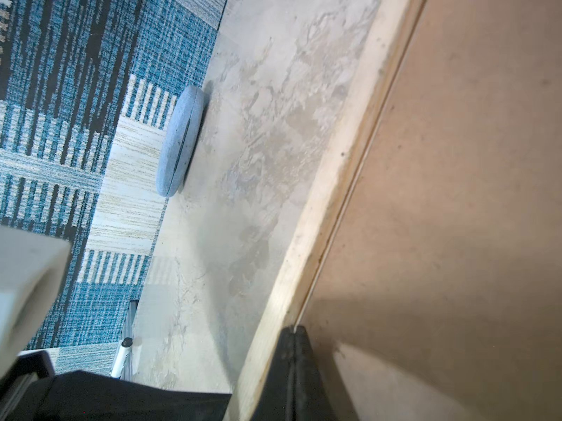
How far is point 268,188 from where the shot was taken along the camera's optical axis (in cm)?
17.3

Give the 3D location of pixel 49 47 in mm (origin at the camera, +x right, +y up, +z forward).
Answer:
(-350, 232, 375)

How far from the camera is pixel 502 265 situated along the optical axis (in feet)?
0.20

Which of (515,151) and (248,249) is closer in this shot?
(515,151)

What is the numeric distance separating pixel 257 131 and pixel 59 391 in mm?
185

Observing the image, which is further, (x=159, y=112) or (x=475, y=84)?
(x=159, y=112)

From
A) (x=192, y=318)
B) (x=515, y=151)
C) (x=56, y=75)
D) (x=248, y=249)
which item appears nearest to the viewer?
(x=515, y=151)

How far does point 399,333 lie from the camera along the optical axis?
7.9cm

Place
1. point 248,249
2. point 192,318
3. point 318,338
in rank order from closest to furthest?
point 318,338 < point 248,249 < point 192,318

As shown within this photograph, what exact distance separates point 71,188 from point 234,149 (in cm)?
38.8

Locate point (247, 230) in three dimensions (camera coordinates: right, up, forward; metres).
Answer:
(-0.026, -0.015, 0.188)

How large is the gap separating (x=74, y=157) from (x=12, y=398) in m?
0.43

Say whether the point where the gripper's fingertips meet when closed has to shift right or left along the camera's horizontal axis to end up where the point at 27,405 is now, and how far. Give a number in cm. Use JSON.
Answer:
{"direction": "left", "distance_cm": 11.0}

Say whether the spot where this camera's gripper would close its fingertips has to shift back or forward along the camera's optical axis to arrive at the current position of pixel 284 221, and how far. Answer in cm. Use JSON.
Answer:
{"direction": "forward", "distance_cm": 5.5}

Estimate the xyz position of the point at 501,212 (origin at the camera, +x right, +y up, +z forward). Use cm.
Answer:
(5.9, -0.1, 6.0)

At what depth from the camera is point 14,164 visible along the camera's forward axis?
40.0cm

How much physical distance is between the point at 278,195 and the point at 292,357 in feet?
0.33

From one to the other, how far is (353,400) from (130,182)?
20.65 inches

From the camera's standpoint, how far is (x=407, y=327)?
3.06 inches

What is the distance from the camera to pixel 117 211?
49.0 centimetres

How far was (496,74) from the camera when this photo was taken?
2.59 inches

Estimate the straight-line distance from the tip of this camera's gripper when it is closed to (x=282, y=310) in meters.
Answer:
0.02

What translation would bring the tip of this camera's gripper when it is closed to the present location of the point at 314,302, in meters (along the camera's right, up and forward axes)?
(0.012, 0.011, 0.012)

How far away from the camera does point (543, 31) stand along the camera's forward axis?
0.06m

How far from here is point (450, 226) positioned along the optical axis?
70 millimetres

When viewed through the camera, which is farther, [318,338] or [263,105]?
[263,105]

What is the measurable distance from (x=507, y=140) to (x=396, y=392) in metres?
0.08
